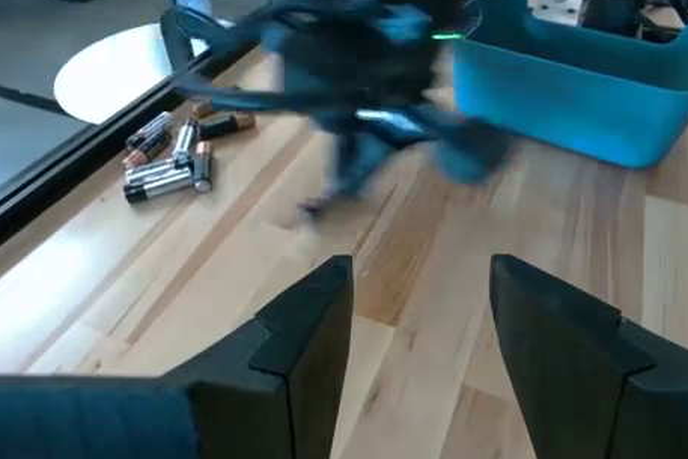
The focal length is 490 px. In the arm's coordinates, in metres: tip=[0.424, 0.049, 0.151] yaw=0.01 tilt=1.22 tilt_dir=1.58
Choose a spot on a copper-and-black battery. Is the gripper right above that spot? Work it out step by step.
Copper-and-black battery: at (232, 122)
Where the gripper would land: below the image
Gap right in the image ~ -0.144 m
Gap up in the image ~ 0.288 m
Image right, in the arm's axes = (cos(yaw), sin(yaw)) = (cos(0.01), sin(0.01)) = (1.000, 0.010)
Image up, in the arm's axes = (-sin(yaw), cos(yaw)) = (-0.010, 1.000)
Move = gap right * image right + gap up * image up = -0.144 * (1.000, 0.010) + 0.288 * (-0.010, 1.000) = (-0.147, 0.287) m
New position = tip + move = (0.424, 0.049) + (-0.147, 0.287) = (0.277, 0.336) m
Length of the move = sqrt((-0.147)**2 + 0.287**2) = 0.322 m
Lined up (within 0.02 m)? 0.322 >= 0.02, so no
